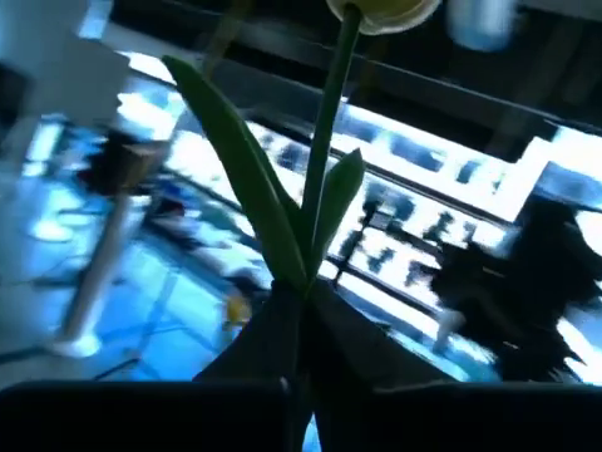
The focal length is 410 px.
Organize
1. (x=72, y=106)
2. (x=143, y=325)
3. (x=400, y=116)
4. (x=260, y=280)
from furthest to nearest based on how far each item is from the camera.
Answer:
(x=72, y=106) > (x=400, y=116) > (x=143, y=325) > (x=260, y=280)

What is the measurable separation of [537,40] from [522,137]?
61.9cm

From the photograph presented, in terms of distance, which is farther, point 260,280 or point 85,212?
point 85,212

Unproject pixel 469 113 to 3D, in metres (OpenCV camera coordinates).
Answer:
(1.181, -0.790, 2.967)

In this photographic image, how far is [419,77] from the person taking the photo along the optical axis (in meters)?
3.083

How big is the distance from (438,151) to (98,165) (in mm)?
2337

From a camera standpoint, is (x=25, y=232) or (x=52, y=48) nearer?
(x=25, y=232)

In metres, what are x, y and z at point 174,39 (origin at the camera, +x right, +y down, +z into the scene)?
(-1.297, -1.910, 4.063)

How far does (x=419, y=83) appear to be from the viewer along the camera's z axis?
3083 mm

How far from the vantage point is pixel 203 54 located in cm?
391.2

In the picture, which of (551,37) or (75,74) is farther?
(75,74)

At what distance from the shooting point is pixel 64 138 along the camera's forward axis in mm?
4085

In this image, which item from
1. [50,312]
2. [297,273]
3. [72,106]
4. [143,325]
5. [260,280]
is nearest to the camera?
[297,273]

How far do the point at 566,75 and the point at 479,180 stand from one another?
804 millimetres

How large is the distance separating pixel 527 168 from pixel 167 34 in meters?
3.550

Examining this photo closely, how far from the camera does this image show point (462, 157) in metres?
2.993

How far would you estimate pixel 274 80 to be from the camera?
3.612 meters

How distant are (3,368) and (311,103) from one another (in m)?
2.831

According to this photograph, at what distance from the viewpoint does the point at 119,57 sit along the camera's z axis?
381.2cm

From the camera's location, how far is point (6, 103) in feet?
13.182

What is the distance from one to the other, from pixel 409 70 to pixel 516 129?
855mm

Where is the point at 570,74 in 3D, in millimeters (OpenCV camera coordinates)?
(1698, -958, 2716)

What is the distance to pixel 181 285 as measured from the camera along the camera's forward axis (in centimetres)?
366.7
